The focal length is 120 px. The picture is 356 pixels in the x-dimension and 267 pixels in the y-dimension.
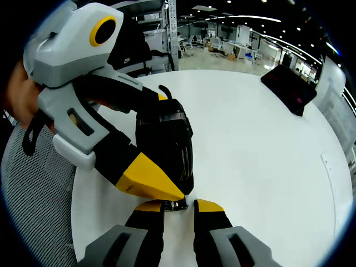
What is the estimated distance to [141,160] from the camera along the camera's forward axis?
7.4 centimetres

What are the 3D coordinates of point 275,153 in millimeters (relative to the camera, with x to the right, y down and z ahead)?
(169, 21, 158)

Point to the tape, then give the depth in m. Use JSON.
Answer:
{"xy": [176, 205], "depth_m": 0.116}

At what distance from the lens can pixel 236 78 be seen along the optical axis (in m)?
0.329

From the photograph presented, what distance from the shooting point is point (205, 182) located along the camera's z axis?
5.58 inches

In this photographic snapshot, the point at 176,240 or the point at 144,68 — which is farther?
the point at 144,68

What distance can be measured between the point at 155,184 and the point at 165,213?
0.073m

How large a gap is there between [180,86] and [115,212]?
30.9cm

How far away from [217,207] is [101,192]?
0.156 m

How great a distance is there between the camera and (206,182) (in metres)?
0.142

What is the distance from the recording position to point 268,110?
22.7 centimetres

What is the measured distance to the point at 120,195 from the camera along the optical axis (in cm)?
13.4

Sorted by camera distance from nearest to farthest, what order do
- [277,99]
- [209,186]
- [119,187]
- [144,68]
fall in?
[119,187] → [209,186] → [277,99] → [144,68]

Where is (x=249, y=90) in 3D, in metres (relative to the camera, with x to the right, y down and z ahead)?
(0.207, -0.152, 0.281)

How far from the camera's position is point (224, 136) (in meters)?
0.185

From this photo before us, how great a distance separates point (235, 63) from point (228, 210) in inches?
146.13

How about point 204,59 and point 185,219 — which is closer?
point 185,219

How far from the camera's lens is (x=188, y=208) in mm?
124
